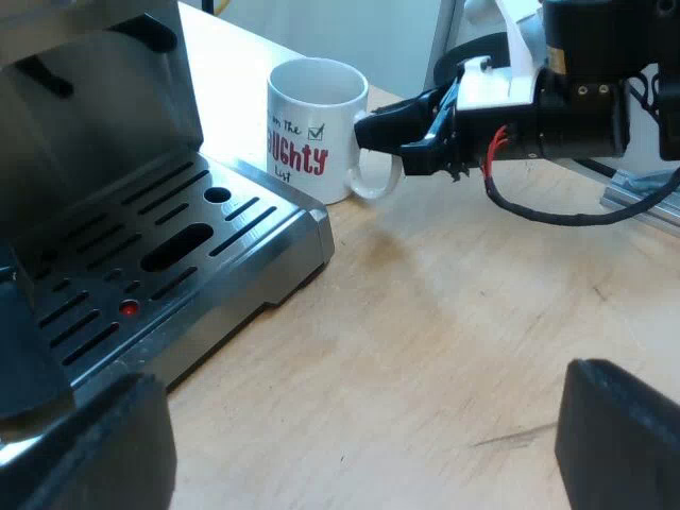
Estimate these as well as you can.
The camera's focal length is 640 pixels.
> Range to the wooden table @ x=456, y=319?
18.6 inches
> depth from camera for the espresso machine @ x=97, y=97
15.7 inches
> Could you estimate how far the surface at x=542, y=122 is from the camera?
15.8 inches
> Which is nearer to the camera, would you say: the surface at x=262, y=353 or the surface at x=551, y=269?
The surface at x=262, y=353
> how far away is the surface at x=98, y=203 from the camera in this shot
17.1 inches
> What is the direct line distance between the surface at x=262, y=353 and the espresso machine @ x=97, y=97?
7.5 inches
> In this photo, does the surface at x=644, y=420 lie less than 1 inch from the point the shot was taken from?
No
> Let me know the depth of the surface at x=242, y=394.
15.9 inches
